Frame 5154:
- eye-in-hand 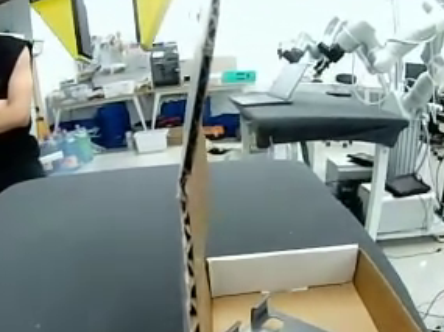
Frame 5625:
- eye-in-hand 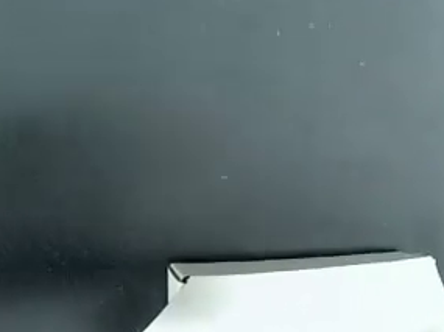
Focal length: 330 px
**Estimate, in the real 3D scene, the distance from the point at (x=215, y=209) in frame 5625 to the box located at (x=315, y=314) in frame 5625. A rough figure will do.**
0.1 meters

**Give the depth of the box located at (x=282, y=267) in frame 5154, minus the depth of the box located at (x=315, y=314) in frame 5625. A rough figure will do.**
0.1 meters

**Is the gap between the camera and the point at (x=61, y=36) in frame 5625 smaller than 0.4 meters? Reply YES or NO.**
YES

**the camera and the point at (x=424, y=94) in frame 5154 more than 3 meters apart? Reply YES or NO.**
NO

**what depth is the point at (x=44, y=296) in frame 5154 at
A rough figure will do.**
0.3 meters

